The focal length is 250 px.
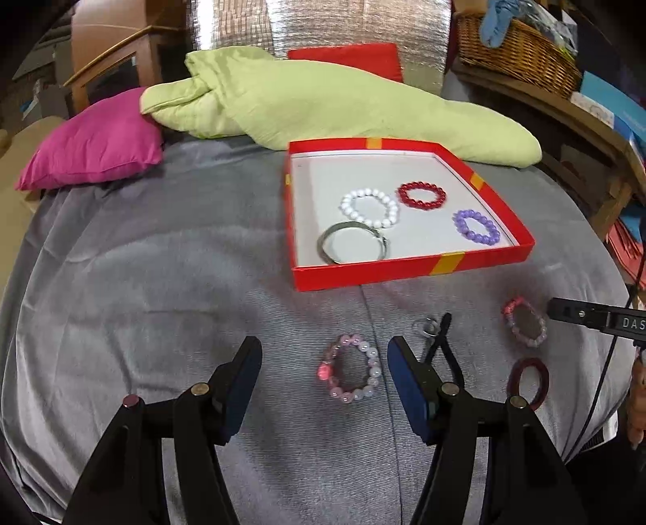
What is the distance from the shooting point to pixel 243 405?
3.16 inches

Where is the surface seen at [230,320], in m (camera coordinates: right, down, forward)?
(-0.074, 0.034, 0.187)

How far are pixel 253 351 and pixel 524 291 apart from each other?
0.851ft

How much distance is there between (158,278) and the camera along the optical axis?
217 mm

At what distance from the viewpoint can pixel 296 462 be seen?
0.125 meters

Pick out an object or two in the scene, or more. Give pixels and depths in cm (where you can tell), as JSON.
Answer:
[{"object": "red cushion", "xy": [347, 56]}, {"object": "red tray", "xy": [407, 272], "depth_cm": 20.4}, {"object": "white bead bracelet", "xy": [369, 208]}, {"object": "dark red ring", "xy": [529, 381]}, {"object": "pink-and-clear bracelet", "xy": [525, 322]}, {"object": "wicker basket", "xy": [521, 44]}]

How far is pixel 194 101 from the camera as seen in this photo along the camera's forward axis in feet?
1.041

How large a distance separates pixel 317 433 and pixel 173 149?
1.757ft

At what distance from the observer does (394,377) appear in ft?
0.331

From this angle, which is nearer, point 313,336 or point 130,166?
point 313,336

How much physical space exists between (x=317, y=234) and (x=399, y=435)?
0.633 ft

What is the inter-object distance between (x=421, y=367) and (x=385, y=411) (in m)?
0.080

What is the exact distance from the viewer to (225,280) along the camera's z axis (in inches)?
8.38

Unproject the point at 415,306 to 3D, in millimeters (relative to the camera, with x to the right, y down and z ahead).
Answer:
(76, 24, 192)

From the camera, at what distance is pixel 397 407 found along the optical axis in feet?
0.474

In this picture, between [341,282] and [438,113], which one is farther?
[438,113]

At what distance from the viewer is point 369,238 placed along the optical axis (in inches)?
9.46

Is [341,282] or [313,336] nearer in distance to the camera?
[313,336]
